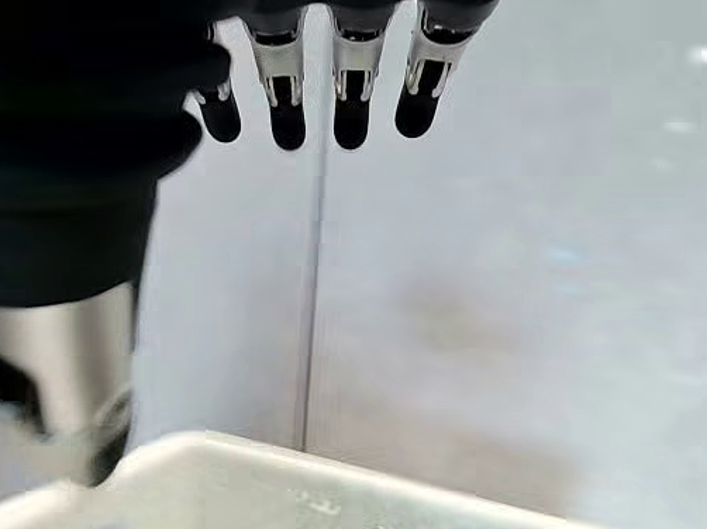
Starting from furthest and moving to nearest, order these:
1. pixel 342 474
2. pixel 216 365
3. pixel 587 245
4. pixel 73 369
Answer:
pixel 216 365
pixel 587 245
pixel 342 474
pixel 73 369

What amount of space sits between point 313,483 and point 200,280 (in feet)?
1.61

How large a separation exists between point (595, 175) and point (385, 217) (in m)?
0.25

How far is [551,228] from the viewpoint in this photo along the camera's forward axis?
0.54 meters

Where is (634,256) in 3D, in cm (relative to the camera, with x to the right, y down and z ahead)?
(29.9, -0.9, 50.3)

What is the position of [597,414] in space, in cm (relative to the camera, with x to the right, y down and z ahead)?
(25.6, 15.8, 49.2)

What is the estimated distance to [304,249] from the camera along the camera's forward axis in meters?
0.68

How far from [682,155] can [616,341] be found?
21.1cm

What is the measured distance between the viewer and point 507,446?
51.9 cm

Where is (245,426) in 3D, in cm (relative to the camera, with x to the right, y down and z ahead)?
(-16.5, 24.9, 67.1)

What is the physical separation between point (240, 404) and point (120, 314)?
2.182 feet

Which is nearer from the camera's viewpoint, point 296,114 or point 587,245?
point 296,114

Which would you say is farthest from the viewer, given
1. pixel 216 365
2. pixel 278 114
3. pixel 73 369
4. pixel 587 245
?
pixel 216 365

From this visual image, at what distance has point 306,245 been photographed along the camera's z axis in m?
0.68

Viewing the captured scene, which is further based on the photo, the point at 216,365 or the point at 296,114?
the point at 216,365

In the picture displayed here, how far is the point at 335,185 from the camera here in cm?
67.4

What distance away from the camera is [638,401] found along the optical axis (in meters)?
0.48

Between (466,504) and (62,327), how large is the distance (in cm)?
32.6

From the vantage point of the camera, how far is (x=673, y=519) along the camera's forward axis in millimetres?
450

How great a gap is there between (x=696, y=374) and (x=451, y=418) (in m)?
0.25

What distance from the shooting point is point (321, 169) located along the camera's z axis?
0.69 meters

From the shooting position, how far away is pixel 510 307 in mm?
543

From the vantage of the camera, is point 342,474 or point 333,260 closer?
point 342,474
